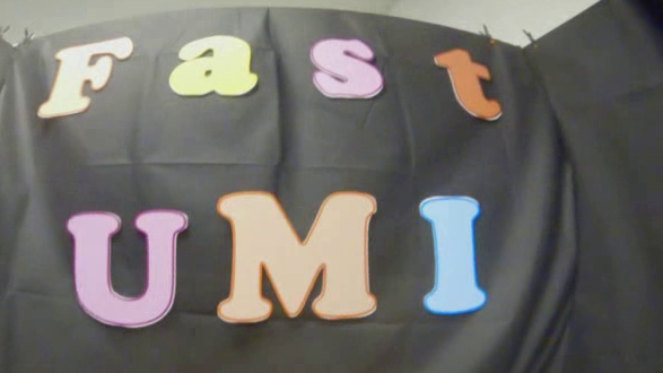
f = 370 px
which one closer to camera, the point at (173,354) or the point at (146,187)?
the point at (173,354)
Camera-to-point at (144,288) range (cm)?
67.8 cm
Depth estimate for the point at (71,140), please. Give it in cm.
76.1 cm
